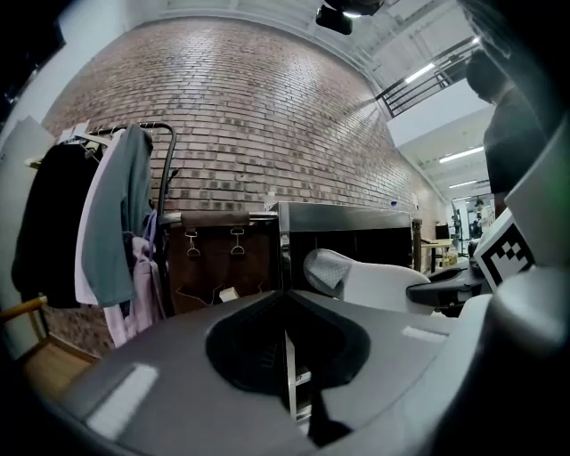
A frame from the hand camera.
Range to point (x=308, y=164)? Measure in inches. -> 38.4 inches.
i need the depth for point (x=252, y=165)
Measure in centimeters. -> 79.4 centimeters.
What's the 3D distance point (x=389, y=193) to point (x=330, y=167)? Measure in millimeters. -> 1106 millimeters.
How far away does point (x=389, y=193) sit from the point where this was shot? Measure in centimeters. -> 151.4 centimeters.
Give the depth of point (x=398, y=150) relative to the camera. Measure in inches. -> 79.6 inches.
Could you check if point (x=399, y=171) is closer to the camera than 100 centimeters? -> No.
